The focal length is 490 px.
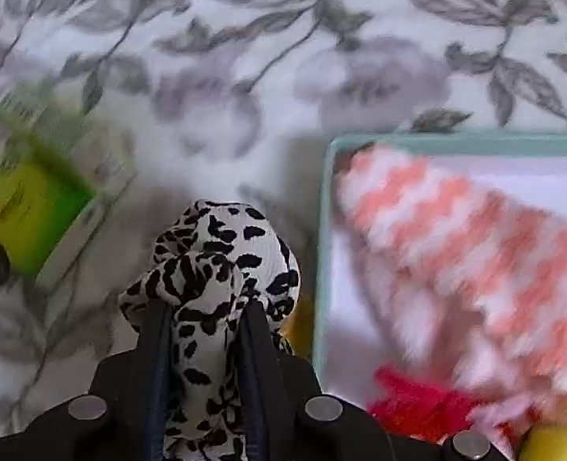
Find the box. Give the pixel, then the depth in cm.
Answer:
(561, 145), 18.3 cm

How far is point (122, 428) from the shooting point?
0.241 feet

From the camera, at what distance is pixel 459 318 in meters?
0.160

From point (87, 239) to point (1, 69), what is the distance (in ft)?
0.438

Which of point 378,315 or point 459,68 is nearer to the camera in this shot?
point 378,315

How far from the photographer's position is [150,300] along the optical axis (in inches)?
4.75

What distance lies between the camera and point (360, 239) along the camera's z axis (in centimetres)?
19.0

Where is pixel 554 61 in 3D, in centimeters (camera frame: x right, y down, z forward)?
(15.2, -8.6, 22.4)

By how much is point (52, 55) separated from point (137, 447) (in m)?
0.262

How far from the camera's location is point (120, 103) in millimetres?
243

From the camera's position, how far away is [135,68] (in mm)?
248

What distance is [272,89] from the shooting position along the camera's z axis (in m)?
0.235

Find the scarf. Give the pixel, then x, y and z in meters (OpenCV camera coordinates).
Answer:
(209, 263), at (-0.018, 0.009, 0.122)

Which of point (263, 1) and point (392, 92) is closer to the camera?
point (392, 92)

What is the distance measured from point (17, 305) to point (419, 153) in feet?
0.651

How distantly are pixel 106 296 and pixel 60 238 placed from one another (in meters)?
0.034

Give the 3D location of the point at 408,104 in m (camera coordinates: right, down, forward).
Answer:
(0.062, -0.059, 0.225)

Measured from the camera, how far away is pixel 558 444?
12.6 cm

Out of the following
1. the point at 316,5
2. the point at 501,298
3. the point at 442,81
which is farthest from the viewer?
the point at 316,5
